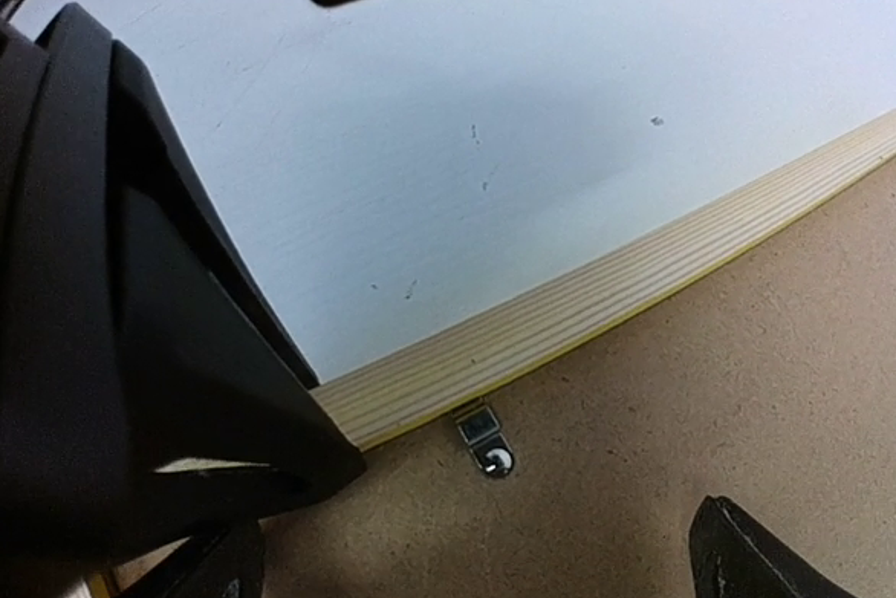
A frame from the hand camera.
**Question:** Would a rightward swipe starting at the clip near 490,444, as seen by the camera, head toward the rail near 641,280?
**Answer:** yes

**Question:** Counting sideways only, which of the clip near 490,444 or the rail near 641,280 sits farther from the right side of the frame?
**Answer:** the clip

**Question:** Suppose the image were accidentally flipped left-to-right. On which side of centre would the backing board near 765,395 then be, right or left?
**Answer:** left

